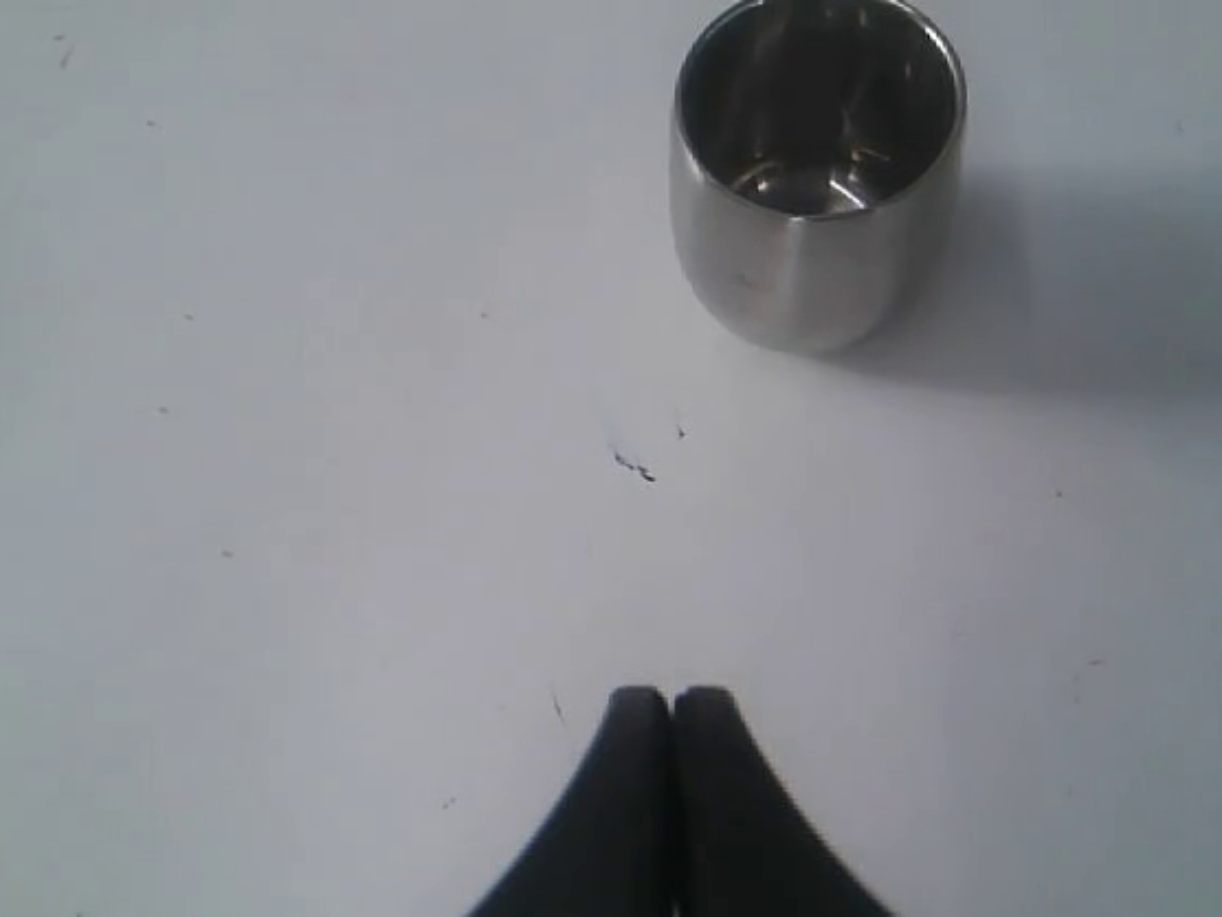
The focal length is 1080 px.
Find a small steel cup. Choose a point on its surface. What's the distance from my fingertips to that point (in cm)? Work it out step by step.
Where the fingertips would meet: pixel (668, 767), depth ≈ 12.0 cm
Small steel cup: pixel (820, 108), depth ≈ 29.8 cm
Forward = object depth - fingertip depth = 29.8 - 12.0 = 17.8 cm
Right of the fingertips ≈ 4.4 cm
Down from the fingertips ≈ -13.3 cm
Total distance = √(forward² + right² + down²) = √(17.8² + 4.4² + (-13.3)²) = 22.7 cm
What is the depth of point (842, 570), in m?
0.291
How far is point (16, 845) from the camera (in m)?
0.282
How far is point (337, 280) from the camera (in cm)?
34.4
